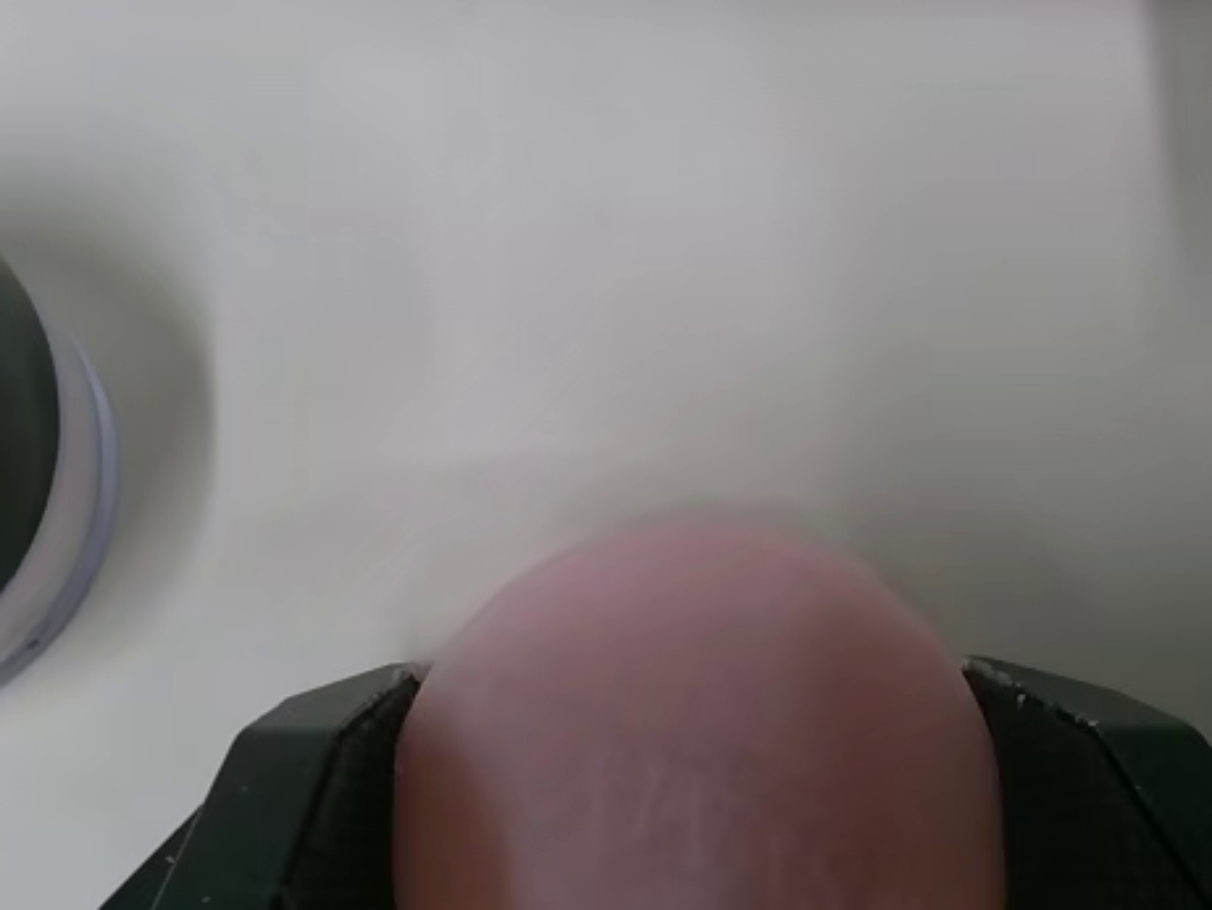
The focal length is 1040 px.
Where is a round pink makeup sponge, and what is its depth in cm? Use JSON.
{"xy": [703, 842], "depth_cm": 7.5}
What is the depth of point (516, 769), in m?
0.078
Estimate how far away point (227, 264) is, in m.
0.112
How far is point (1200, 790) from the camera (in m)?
0.065
